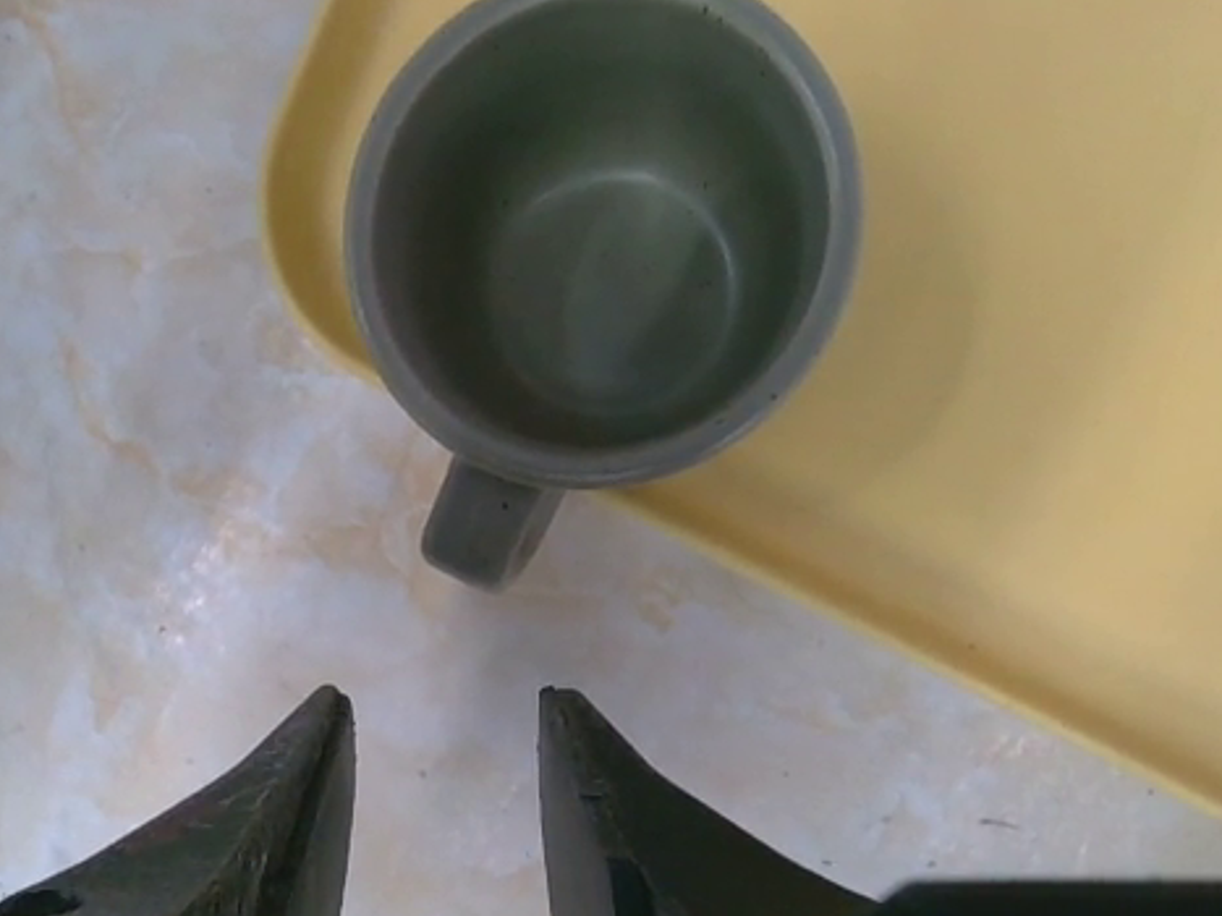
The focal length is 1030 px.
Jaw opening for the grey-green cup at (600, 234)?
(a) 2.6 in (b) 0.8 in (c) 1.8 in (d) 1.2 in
(a) 2.6 in
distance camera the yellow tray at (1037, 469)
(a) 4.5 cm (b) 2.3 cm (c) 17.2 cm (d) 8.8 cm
(c) 17.2 cm
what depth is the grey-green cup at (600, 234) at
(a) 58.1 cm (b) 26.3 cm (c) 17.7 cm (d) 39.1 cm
(c) 17.7 cm
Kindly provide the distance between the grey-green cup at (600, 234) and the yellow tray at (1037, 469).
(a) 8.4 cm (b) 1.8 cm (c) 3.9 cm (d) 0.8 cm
(a) 8.4 cm
